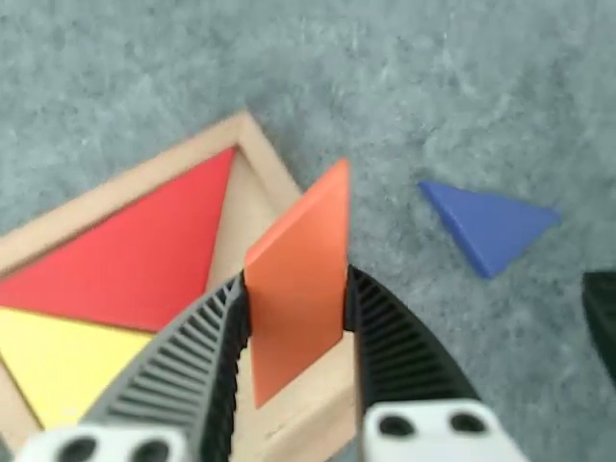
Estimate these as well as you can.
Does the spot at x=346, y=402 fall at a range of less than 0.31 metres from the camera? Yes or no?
Yes.
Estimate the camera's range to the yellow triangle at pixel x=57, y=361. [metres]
Depth: 0.138 metres.
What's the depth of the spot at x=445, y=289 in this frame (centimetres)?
17.8 centimetres or so.
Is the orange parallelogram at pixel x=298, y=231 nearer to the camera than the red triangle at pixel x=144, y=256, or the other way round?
The orange parallelogram is the nearer one.
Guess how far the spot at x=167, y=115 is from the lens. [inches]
Depth: 6.4 inches.
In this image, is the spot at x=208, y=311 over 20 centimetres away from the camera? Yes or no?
No.
